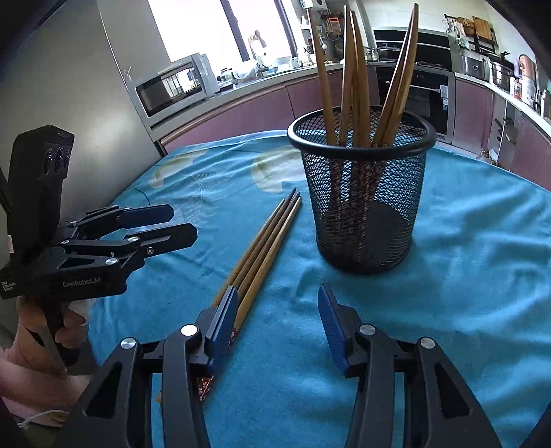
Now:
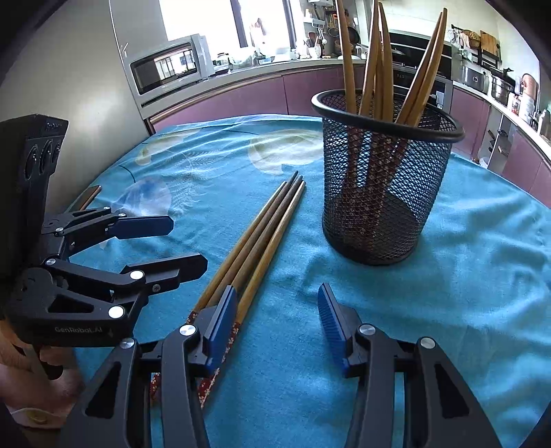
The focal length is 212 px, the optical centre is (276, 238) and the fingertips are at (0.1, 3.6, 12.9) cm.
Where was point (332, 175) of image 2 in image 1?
[317, 196]
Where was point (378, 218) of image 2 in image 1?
[363, 231]
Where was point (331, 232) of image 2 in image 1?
[322, 246]
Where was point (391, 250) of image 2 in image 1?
[380, 258]
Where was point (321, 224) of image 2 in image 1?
[315, 238]
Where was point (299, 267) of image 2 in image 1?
[293, 279]
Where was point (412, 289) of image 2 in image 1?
[404, 296]
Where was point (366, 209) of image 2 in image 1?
[351, 223]
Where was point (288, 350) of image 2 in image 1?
[283, 353]
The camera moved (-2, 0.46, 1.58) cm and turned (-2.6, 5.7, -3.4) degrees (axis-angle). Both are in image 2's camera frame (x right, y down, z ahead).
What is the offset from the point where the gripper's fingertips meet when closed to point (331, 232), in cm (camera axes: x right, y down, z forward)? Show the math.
Same point in image 1: (322, 246)
Lens distortion: small
With the camera's turn undone = (322, 246) rotated by (2.6, -5.7, 3.4) degrees = (300, 238)
Shift in x = 300 − 331 = -31 px
Pixels from centre = 300 − 276 = 24 px
Depth = (focal length × move right − pixels from centre × move ahead) ÷ shift = (212 × (-2) − 24 × 1.58) ÷ (-31) = (-424 − 37.92) ÷ (-31) = -461.92 ÷ (-31) = 14.9 cm
Right of the camera = (x − centre x) × depth ÷ focal length = (331 − 276) × 14.9 ÷ 212 = 3.9 cm
Down from the camera = (y − centre y) × depth ÷ focal length = (232 − 238) × 14.9 ÷ 212 = -0.4 cm
Offset = (right, down, depth) − fingertips = (3.9, -0.4, 14.9) − (0.1, 3.6, 12.9) = (3.8, -4.0, 2.0) cm
Between the fingers? no
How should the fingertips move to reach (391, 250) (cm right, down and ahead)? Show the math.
Same point in image 1: (380, 258)
Lens distortion: too large to triangulate
Estimated depth ≈ 12.6 cm
Right of the camera ≈ 7.7 cm
Down from the camera ≈ 0.8 cm
Offset = (right, down, depth) − fingertips = (7.7, 0.8, 12.6) − (0.1, 3.6, 12.9) = (7.6, -2.8, -0.3) cm
Between the fingers? no
